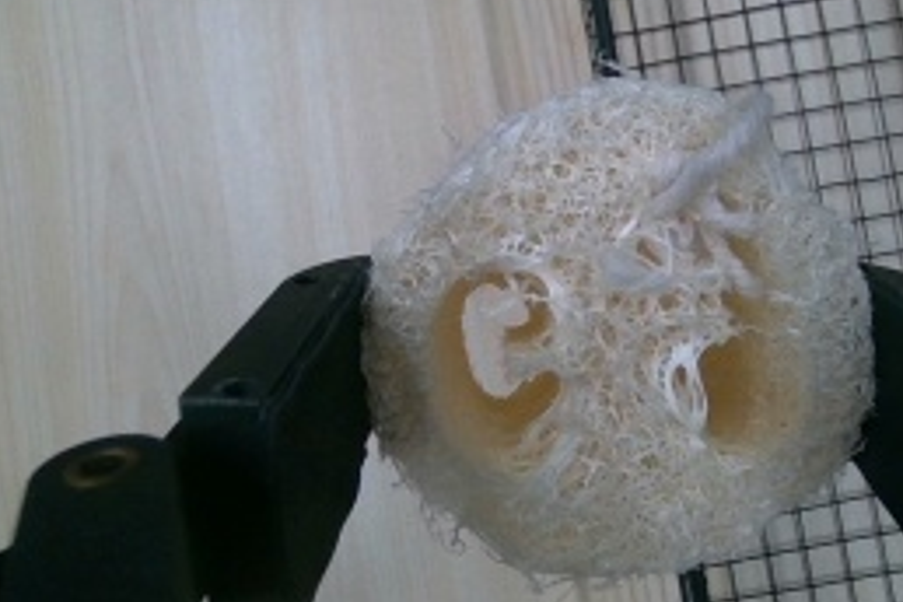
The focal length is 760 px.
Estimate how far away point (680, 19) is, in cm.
26.4
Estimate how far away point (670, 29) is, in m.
0.264
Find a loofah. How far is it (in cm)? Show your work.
Pixel: (617, 341)
Edge pixels: (365, 329), (866, 329)
Apparent span = 866 - 365 = 501 px
True span: about 5.4 cm
Depth = focal length * true span / apparent span = 760 * 5.4 / 501 = 8.2 cm
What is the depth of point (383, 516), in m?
0.261
